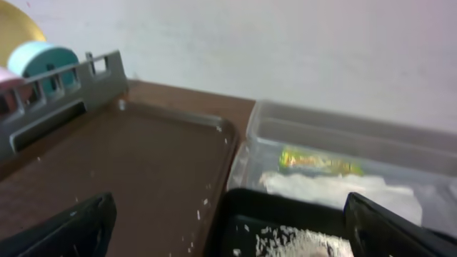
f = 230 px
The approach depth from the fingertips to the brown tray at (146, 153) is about 25.7 cm.
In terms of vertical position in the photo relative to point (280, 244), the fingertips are further up.
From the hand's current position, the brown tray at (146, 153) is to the left.
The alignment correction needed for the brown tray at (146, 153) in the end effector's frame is 13.3 cm left and 12.6 cm down.
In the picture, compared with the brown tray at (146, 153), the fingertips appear lower.
